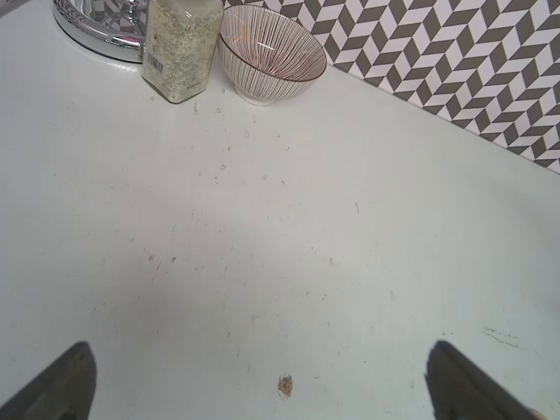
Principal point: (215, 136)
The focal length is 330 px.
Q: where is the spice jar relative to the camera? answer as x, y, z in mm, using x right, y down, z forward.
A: [-52, -115, 258]
